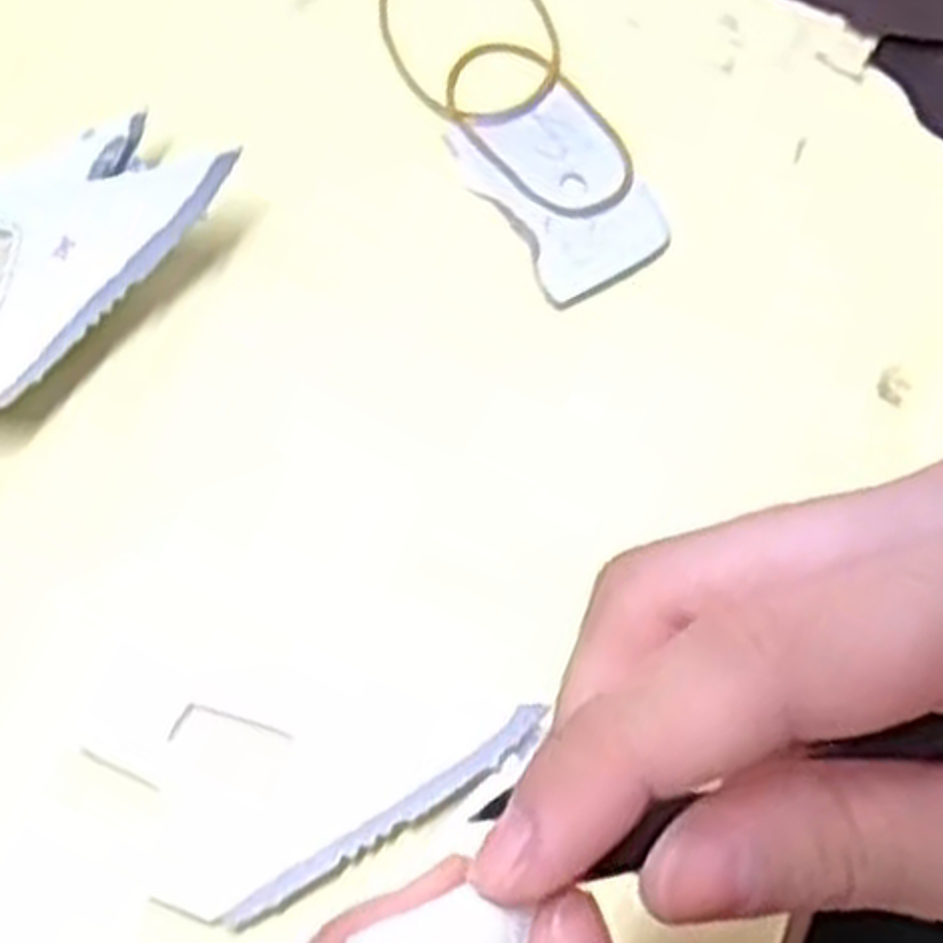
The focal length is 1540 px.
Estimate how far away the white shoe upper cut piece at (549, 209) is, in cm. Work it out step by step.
Edges: (500, 111), (612, 286)
True size ≈ 4.9 cm
Size in the image = sqrt((612 - 500)^2 + (286 - 111)^2) = 208 px
Distance from the camera = focal length * true size / size in the image = 1540 * 4.9 / 208 = 36.3 cm
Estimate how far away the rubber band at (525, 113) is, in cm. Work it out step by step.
Edges: (469, 52), (621, 202)
True size ≈ 5.1 cm
Size in the image = sqrt((621 - 469)^2 + (202 - 52)^2) = 214 px
Distance from the camera = focal length * true size / size in the image = 1540 * 5.1 / 214 = 36.7 cm
